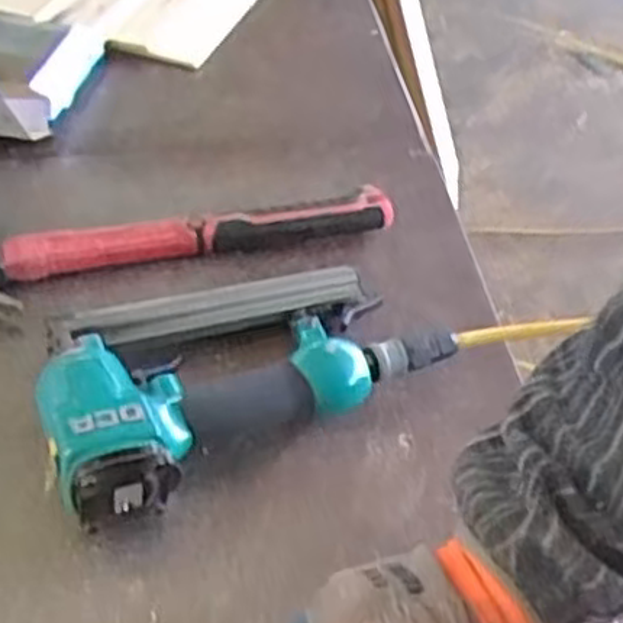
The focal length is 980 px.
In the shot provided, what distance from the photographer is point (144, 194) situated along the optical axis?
32.40 inches

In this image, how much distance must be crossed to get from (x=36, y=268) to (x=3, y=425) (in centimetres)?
12.6

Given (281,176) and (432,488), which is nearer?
(432,488)

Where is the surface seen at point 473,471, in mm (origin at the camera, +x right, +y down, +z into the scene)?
(76, 75, 456)

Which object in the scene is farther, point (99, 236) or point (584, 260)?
point (584, 260)

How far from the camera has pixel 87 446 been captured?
0.526m

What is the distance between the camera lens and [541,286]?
5.805ft

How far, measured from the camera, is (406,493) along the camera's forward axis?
592 mm

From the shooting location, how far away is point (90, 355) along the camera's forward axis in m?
0.587

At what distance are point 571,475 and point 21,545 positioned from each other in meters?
0.310

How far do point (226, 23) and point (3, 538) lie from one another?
704 millimetres

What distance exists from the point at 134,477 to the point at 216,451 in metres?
0.074

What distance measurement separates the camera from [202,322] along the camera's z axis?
65.0cm

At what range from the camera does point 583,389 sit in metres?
0.433

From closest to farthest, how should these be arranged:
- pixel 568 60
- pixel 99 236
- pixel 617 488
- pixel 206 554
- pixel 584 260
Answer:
pixel 617 488 < pixel 206 554 < pixel 99 236 < pixel 584 260 < pixel 568 60

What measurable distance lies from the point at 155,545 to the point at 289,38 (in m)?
0.589

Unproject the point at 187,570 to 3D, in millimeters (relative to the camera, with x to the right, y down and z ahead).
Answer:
(-67, 141, 534)

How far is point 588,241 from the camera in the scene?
1868 mm

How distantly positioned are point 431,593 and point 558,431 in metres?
0.091

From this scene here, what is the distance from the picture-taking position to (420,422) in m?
0.630

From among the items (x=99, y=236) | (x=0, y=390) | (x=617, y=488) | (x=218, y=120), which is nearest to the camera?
(x=617, y=488)

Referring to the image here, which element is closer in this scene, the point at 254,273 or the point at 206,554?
the point at 206,554

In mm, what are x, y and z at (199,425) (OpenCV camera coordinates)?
(-68, 69, 592)
